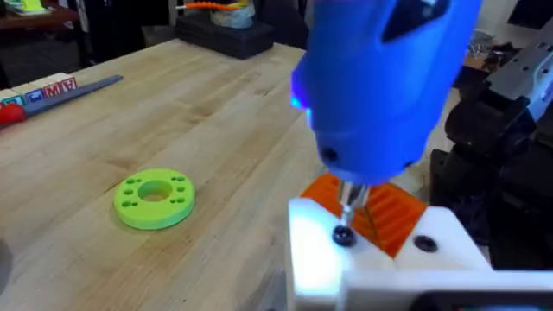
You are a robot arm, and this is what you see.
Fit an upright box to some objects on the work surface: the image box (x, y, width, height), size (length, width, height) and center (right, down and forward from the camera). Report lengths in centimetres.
- lime green plastic disc: [114, 168, 81, 62]; [8.4, 8.2, 2.0]; [-14.1, 5.3, 36.7] cm

